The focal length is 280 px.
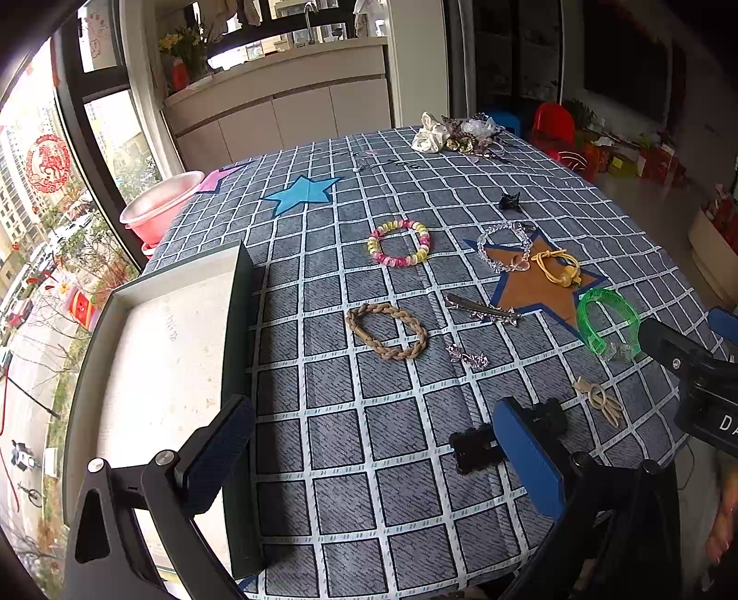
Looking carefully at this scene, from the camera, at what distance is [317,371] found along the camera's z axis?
0.665ft

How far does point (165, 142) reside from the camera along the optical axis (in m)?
0.927

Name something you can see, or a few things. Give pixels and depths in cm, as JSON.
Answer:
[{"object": "tray", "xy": [185, 286], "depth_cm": 27.9}]

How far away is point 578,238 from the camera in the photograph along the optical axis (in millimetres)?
270

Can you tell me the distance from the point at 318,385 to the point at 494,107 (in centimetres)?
193.8

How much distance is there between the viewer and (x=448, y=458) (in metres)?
0.154

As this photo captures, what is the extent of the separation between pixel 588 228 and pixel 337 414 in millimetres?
371

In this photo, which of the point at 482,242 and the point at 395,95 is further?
the point at 395,95

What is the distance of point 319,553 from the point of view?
122 mm

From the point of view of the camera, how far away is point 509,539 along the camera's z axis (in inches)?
4.51

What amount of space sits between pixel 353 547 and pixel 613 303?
30.0 cm

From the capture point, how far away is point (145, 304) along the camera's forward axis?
10.68 inches

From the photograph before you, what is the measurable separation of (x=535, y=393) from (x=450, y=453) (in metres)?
0.074

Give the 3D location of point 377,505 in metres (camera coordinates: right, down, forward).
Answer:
(0.003, 0.111, 0.140)

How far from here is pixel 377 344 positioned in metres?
0.204

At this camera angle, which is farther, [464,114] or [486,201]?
[464,114]

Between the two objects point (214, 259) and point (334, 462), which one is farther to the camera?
point (214, 259)

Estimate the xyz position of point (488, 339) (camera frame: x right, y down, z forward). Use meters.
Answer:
(0.088, 0.018, 0.204)
